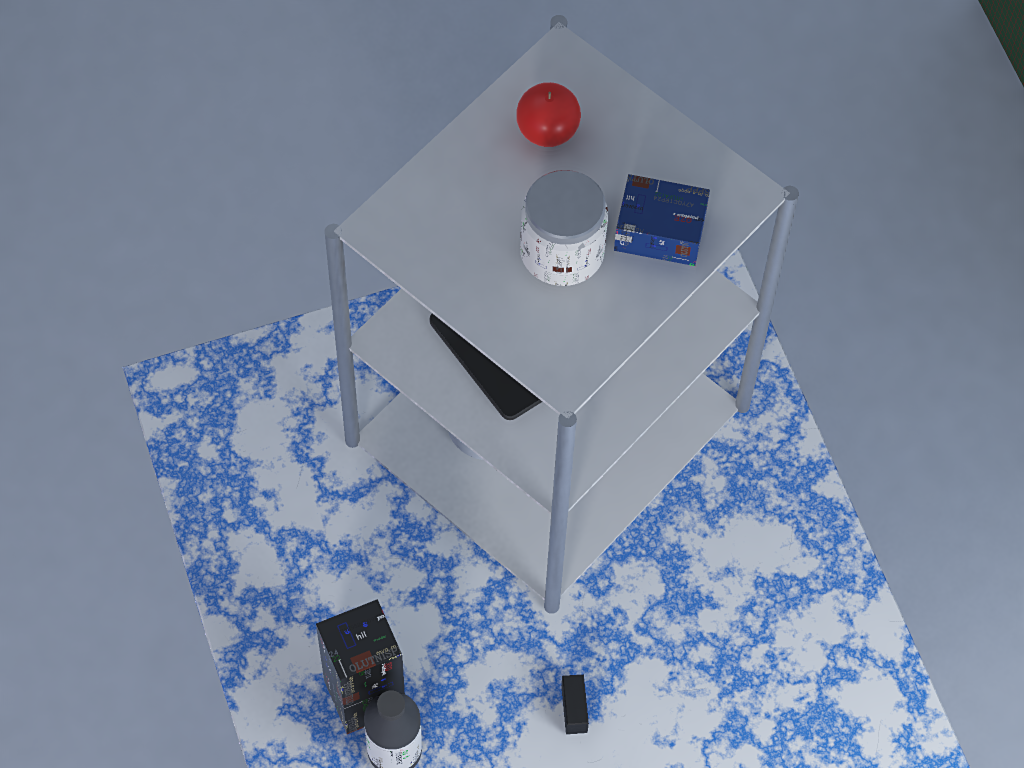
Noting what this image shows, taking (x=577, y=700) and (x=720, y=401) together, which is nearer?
(x=577, y=700)

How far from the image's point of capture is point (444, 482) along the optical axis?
2.97 m

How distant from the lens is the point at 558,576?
2.81 meters

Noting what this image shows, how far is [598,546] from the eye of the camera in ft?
9.64

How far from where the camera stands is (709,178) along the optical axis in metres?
2.59

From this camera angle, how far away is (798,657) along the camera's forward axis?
2886mm

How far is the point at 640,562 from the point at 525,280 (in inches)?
20.90

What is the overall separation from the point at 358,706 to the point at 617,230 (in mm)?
638

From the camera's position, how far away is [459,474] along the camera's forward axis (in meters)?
2.98

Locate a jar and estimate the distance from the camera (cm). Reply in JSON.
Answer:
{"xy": [563, 228], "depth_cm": 244.9}

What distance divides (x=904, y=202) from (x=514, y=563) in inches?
49.00

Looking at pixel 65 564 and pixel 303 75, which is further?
pixel 303 75

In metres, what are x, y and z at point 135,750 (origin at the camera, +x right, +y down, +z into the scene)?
(-0.525, 0.511, 3.467)

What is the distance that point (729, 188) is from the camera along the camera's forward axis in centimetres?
258.6

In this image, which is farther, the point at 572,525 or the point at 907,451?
the point at 907,451

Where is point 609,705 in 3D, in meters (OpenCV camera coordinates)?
(0.112, 0.369, 2.855)

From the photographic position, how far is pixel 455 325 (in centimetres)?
250.8

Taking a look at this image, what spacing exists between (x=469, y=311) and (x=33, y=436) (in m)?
1.35
